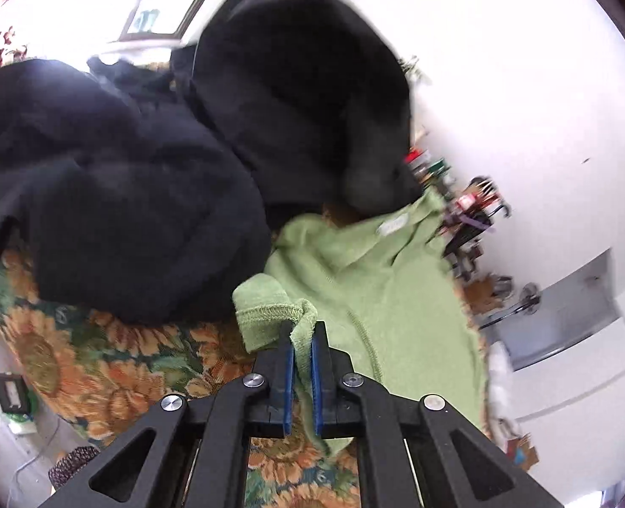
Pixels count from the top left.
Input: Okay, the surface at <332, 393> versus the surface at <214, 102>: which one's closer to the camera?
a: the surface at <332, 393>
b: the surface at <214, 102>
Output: a: the surface at <332, 393>
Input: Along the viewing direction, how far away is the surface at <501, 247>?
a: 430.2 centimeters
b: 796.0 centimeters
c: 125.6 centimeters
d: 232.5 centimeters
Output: d: 232.5 centimeters
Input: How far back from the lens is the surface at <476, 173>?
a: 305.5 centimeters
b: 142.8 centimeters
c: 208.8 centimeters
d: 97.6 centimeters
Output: c: 208.8 centimeters
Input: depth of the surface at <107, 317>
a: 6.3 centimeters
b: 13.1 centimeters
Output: b: 13.1 centimeters
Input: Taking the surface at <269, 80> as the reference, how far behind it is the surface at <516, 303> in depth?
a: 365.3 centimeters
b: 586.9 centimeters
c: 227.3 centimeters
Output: c: 227.3 centimeters
